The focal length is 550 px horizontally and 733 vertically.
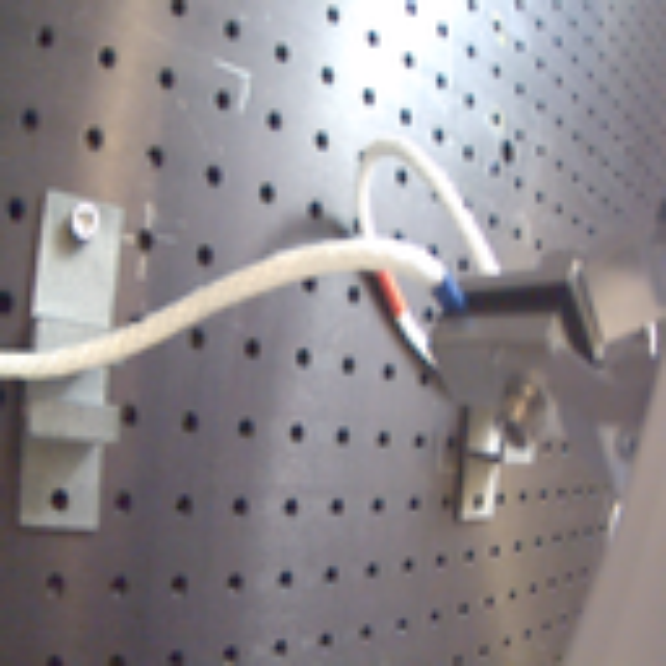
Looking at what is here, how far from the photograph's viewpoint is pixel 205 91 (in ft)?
0.67

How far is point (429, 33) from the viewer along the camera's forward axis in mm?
277

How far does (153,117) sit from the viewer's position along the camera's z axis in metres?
0.19

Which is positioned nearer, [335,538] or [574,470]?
[335,538]

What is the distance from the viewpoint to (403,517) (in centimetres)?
26.6

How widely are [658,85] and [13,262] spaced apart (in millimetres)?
579

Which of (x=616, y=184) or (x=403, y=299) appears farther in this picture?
(x=616, y=184)

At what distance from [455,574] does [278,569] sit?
0.12 meters

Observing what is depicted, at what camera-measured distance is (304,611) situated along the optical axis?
0.762 ft

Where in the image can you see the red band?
(398,293)

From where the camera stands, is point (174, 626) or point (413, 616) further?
point (413, 616)

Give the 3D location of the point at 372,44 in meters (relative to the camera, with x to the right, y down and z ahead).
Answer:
(0.017, -0.112, 0.262)

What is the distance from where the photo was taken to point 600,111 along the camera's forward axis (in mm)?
396

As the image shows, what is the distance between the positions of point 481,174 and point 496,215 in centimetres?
2.2

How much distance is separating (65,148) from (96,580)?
11.7 cm

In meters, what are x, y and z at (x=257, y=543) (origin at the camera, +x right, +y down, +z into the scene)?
(-0.033, 0.064, 0.219)

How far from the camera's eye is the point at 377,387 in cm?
25.6

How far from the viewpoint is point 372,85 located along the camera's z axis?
25.3 centimetres
